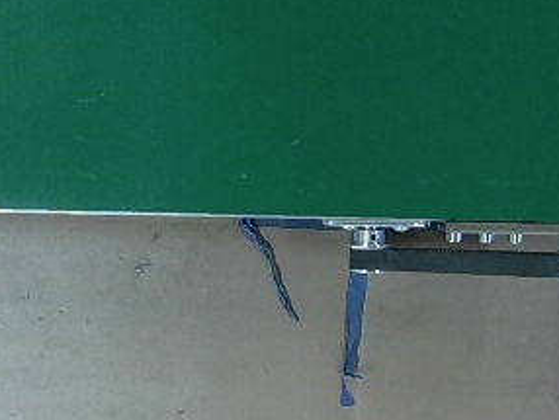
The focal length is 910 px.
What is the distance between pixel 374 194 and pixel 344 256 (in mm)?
81

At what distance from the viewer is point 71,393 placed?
498 mm

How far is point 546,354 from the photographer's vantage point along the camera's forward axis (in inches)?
19.32

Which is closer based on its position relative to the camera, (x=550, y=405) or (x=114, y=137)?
(x=114, y=137)

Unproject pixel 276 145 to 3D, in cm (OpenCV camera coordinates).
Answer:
(-0.1, -2.9, 42.1)

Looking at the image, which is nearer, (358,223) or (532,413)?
(358,223)

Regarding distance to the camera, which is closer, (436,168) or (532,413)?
(436,168)

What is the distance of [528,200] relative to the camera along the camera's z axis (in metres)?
0.417

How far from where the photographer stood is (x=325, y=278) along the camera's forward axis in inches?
19.40

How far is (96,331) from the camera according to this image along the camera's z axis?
49.7 cm

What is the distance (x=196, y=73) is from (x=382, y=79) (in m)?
0.085

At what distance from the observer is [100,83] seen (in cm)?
42.4

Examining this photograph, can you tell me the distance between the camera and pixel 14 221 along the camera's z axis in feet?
1.630

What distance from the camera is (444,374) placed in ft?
1.615

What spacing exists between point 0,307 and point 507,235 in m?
0.273

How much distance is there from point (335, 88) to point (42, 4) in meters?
0.140

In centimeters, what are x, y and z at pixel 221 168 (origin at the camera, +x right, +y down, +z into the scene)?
(-2.7, -1.9, 42.1)

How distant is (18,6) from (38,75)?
0.106ft

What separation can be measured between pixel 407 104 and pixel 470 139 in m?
0.033

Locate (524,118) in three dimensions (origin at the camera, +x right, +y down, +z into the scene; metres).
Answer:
(0.111, -0.041, 0.418)

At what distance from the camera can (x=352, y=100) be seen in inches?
16.55
